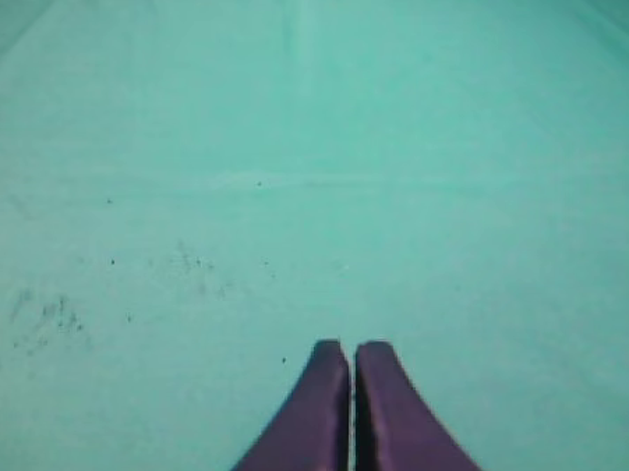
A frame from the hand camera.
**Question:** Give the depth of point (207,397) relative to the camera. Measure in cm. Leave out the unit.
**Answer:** 30.0

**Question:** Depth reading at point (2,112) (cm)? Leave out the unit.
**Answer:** 48.9

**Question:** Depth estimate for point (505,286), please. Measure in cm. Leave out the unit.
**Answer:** 32.8

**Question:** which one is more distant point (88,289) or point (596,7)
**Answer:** point (596,7)

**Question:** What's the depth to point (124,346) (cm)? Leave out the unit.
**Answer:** 32.5

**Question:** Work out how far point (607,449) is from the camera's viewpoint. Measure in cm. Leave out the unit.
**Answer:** 26.3

